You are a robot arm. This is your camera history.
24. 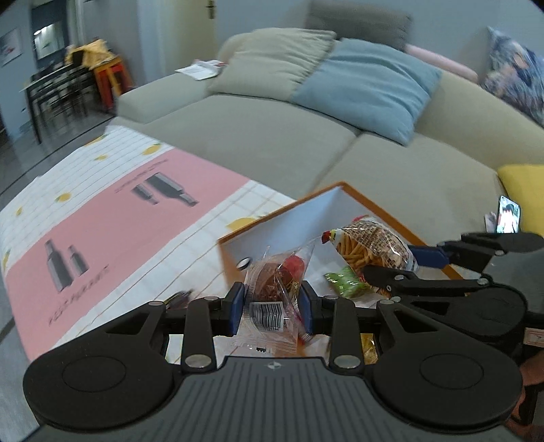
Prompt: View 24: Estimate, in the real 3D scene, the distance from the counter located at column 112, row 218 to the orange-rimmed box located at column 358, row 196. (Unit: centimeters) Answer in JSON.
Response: {"answer_cm": 47.9}

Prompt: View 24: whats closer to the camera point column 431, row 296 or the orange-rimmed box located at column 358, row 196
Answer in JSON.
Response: {"answer": "point column 431, row 296"}

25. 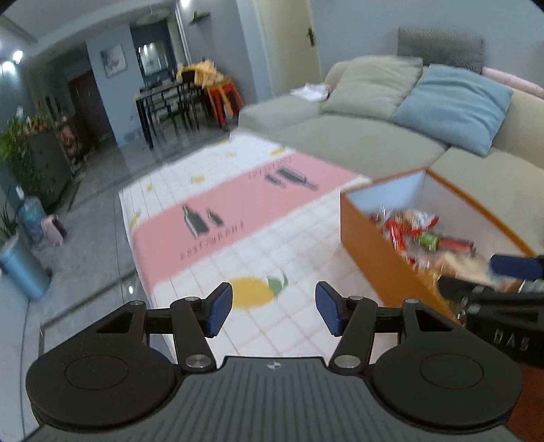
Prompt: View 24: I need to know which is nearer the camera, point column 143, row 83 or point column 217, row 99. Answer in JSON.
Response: {"answer": "point column 217, row 99"}

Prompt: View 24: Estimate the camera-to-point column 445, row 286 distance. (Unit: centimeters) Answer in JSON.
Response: {"answer_cm": 11.7}

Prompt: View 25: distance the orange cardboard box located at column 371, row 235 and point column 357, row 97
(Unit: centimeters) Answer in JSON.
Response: {"answer_cm": 94.7}

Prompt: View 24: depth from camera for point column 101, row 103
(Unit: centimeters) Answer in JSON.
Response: {"answer_cm": 226.4}

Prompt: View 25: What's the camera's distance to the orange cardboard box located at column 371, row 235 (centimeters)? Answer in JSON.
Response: {"answer_cm": 32.8}

